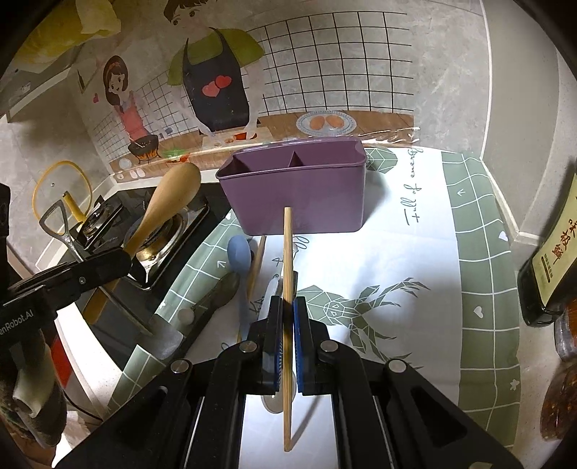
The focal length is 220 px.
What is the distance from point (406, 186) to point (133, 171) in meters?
0.93

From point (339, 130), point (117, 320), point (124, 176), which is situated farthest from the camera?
point (124, 176)

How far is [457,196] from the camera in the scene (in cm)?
27.2

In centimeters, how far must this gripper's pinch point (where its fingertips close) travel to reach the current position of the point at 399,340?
14.0

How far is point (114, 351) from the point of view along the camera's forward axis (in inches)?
9.10

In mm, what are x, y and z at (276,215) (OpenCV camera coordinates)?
(-15, -40, 296)

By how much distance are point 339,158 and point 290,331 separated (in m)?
0.25

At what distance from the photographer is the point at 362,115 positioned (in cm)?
33.1

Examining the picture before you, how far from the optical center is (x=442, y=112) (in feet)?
0.84

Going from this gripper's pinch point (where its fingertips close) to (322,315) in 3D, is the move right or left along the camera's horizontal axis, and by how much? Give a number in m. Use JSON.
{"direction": "right", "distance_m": 0.036}

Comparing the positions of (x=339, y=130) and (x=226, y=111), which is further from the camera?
(x=226, y=111)

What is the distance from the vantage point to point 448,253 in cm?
23.6

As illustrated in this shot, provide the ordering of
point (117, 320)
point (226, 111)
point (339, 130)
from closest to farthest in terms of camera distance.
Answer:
point (117, 320) → point (339, 130) → point (226, 111)

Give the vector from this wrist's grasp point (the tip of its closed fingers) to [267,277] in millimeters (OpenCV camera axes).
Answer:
(-27, 4, 150)

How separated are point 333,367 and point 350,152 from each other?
0.28 m

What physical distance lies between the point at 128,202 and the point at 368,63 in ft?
2.47

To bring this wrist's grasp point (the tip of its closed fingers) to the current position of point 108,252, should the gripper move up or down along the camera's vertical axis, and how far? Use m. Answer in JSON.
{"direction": "up", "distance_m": 0.032}

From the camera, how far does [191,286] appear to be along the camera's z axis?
11.35 inches

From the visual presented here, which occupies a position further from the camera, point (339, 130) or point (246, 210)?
point (339, 130)

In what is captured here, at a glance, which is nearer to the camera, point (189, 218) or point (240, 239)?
point (240, 239)

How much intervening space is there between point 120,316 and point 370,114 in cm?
54.6

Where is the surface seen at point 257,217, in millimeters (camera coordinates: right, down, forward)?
(-41, -39, 305)

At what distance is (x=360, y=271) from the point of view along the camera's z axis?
25.6cm

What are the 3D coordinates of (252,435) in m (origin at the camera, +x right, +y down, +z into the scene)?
(-0.033, 0.181, 0.152)

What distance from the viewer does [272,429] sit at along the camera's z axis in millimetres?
154

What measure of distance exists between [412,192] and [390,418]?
358mm

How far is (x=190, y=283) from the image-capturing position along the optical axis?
0.29 metres
